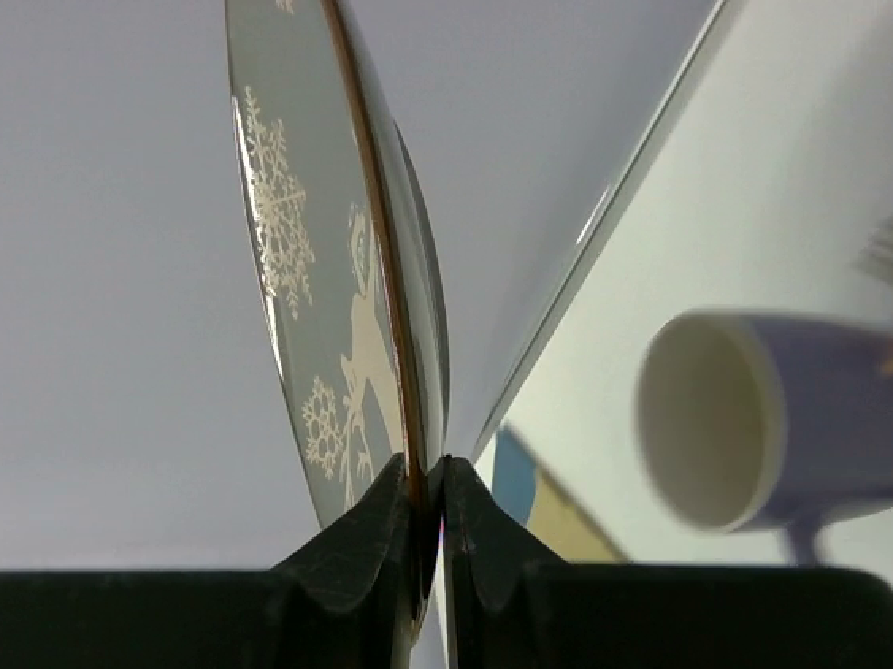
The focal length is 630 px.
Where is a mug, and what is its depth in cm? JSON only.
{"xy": [778, 420], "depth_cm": 18.7}
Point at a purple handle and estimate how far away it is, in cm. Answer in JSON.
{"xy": [803, 531], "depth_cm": 21.0}
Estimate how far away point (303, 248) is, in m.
0.233
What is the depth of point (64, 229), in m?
0.456
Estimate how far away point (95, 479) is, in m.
0.807
